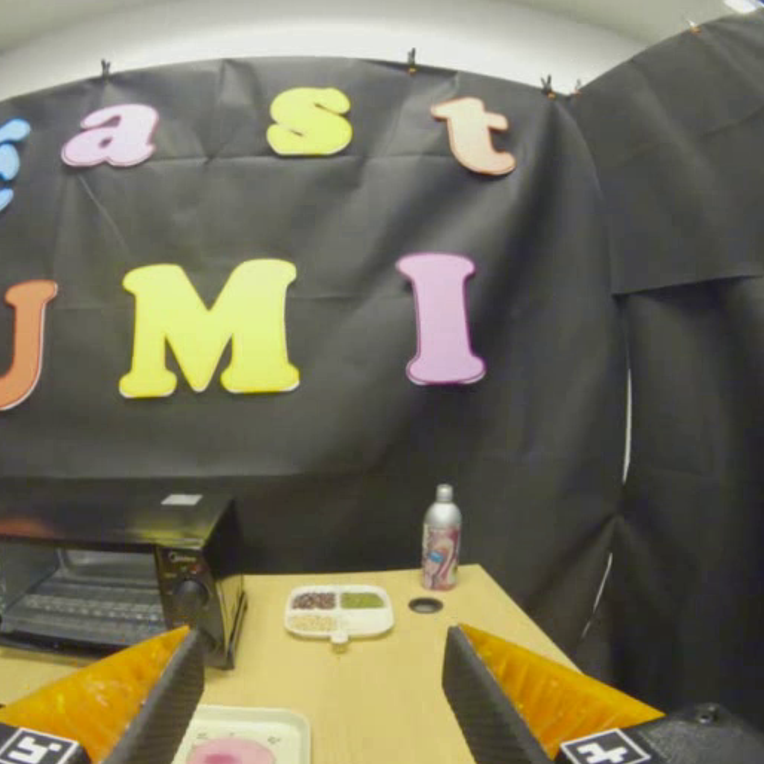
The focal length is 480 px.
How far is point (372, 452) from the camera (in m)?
0.90
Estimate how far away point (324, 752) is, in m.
0.37
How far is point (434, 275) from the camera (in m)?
0.86
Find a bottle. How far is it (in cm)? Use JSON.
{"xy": [443, 516], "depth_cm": 72.4}
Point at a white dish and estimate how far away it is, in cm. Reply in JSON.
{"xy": [345, 623], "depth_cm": 63.0}
